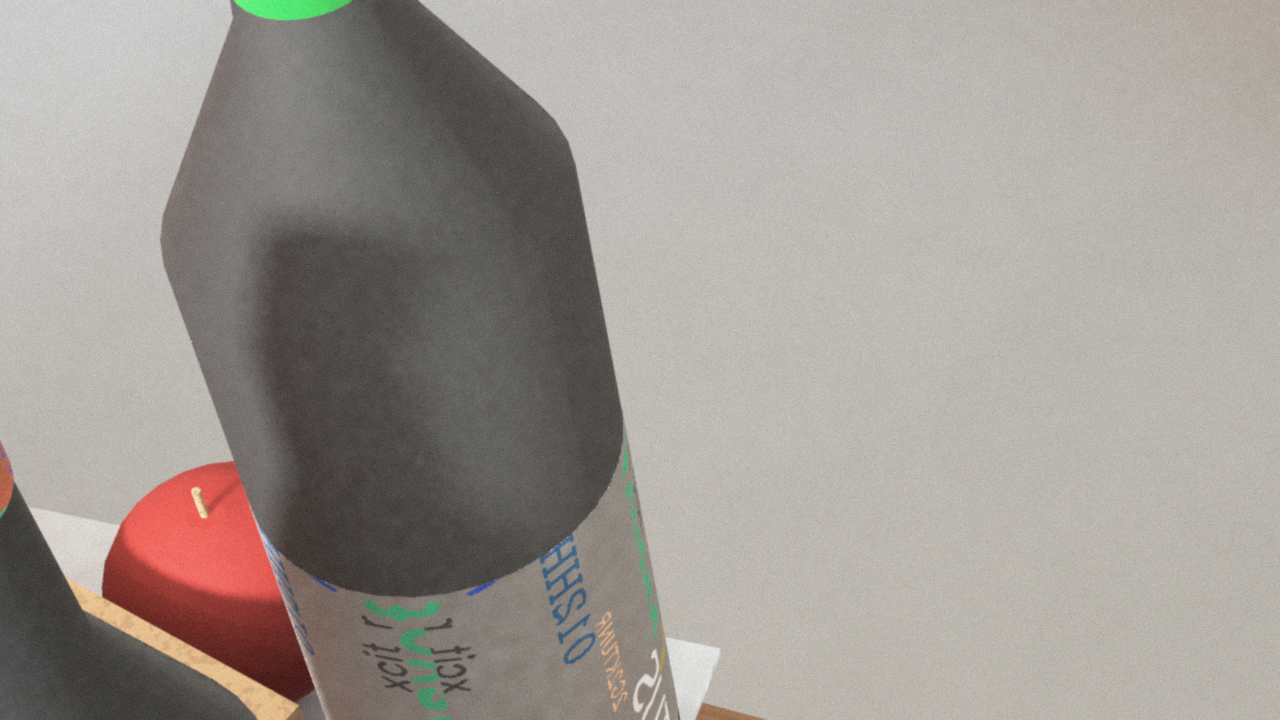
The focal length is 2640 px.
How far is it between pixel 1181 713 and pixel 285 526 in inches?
37.21

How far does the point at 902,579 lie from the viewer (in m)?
1.515

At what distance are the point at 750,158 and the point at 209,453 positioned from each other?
41.1 centimetres

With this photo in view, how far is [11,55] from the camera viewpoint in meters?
1.935

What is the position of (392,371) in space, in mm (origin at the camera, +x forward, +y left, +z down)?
(524, 49, 2)

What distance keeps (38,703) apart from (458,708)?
0.533 ft

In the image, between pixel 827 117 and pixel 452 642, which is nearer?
pixel 452 642

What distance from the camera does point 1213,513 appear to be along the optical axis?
152.0 centimetres

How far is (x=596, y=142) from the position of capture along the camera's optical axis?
5.892 feet

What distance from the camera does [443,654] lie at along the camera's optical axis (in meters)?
0.593

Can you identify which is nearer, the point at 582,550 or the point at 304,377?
the point at 304,377

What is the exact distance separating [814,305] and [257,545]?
983 millimetres

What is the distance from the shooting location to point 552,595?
59.1 cm

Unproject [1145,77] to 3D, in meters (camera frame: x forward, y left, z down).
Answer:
(1.774, -0.340, -0.190)

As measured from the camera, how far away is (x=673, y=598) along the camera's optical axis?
1526mm

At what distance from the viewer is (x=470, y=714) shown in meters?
0.610

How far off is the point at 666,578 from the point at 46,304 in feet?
1.613

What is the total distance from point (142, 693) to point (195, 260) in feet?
0.312

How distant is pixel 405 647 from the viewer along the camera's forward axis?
592 mm

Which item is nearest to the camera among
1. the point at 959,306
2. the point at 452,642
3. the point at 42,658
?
the point at 42,658

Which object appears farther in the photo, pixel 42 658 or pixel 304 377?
pixel 304 377

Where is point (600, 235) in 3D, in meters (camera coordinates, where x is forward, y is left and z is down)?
(1.735, 0.026, -0.082)

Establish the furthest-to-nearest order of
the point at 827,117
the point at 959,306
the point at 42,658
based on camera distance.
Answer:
the point at 827,117 → the point at 959,306 → the point at 42,658
